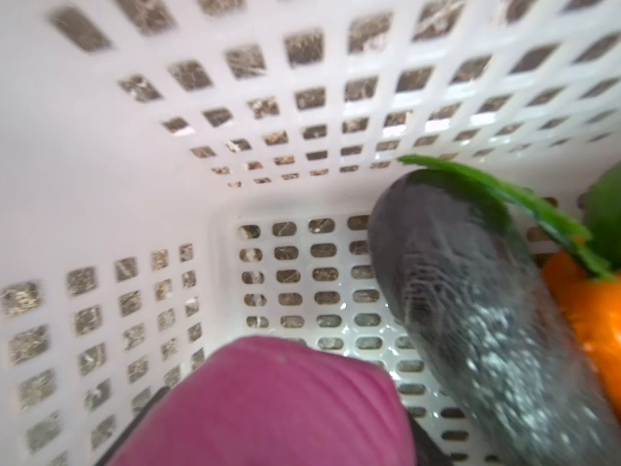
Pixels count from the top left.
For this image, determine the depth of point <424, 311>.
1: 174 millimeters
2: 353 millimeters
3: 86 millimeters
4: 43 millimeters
3
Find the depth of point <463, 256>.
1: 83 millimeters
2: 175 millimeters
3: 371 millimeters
1
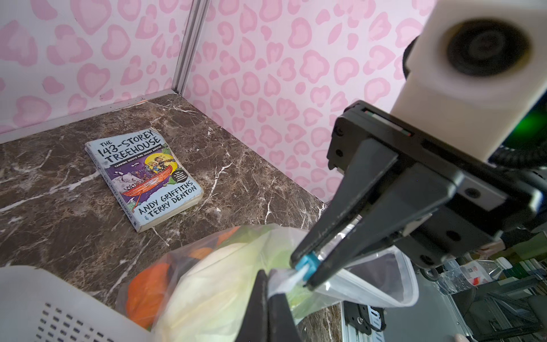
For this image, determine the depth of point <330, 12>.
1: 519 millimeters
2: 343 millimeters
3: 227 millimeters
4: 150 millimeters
1
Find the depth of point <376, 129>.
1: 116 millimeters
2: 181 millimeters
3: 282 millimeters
1
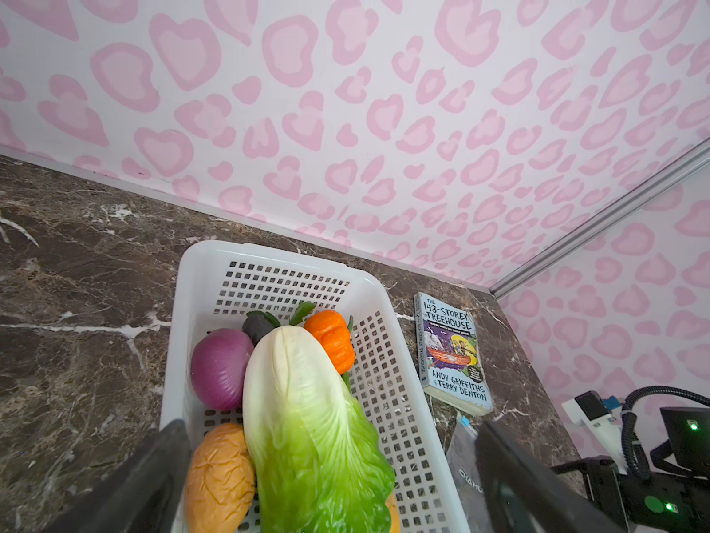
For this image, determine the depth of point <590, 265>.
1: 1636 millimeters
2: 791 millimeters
2
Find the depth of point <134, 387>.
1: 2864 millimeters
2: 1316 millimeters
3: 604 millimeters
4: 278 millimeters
4
